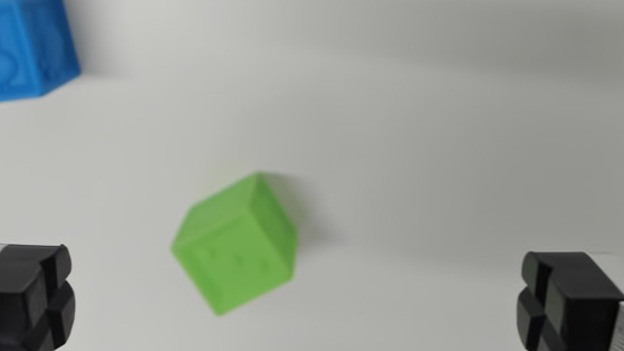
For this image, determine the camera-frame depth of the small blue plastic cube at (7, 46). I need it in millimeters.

Around 302 mm.

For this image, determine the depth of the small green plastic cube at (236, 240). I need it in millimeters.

Around 328 mm.

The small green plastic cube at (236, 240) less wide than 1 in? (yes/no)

no

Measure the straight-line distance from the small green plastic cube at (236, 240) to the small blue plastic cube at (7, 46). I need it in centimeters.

Somewhere around 16.3 cm.

